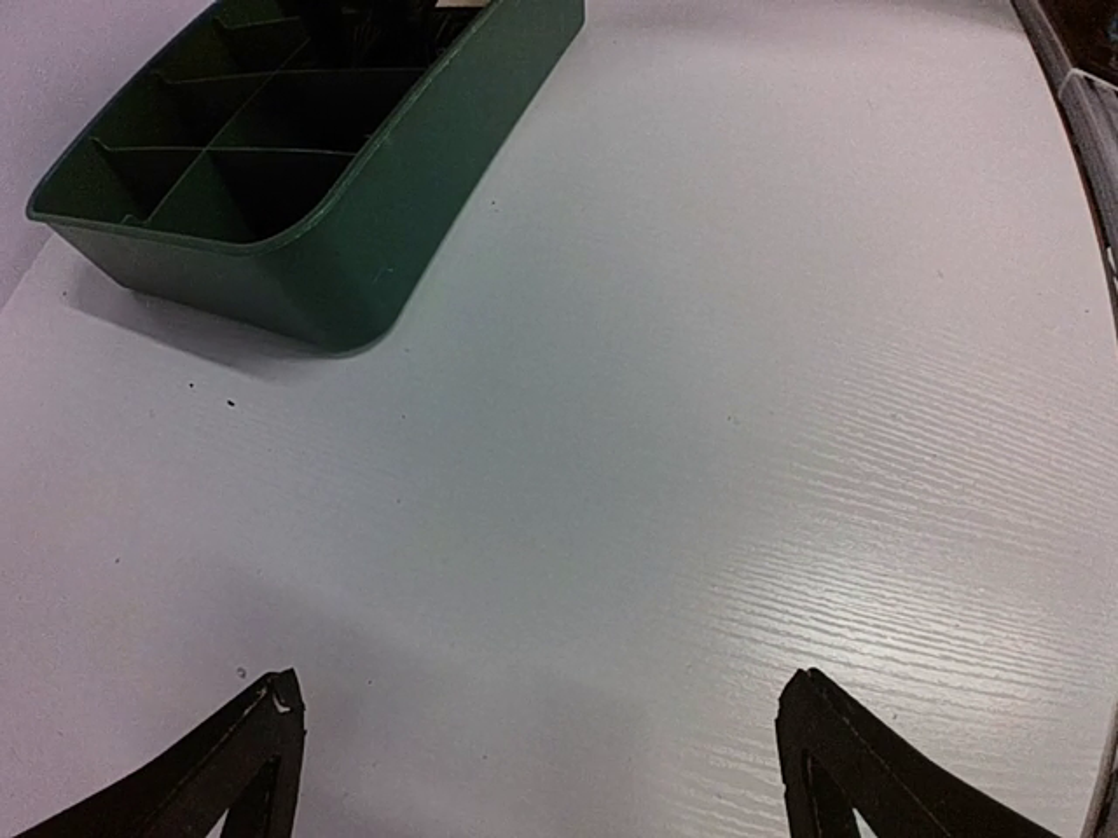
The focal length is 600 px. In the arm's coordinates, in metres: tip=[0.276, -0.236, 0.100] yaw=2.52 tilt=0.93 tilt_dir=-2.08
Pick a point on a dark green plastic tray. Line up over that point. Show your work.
Dark green plastic tray: pixel (266, 184)
Going straight down, the gripper lands at: (585, 704)
Error right in the picture ~ -0.137 m
Error up in the picture ~ 0.208 m
Picture right, in the arm's axes = (cos(yaw), sin(yaw)) = (cos(2.52), sin(2.52)) = (-0.813, 0.582)
Picture up, in the arm's axes = (-sin(yaw), cos(yaw)) = (-0.582, -0.813)
Move = error right * picture right + error up * picture up = -0.137 * (-0.813, 0.582) + 0.208 * (-0.582, -0.813) = (-0.010, -0.249) m
Goal = tip + move = (0.276, -0.236) + (-0.010, -0.249) = (0.266, -0.485) m
Distance to move = sqrt((-0.010)**2 + (-0.249)**2) = 0.249 m
Lined up before moving (within 0.02 m)? 0.249 >= 0.02, so no
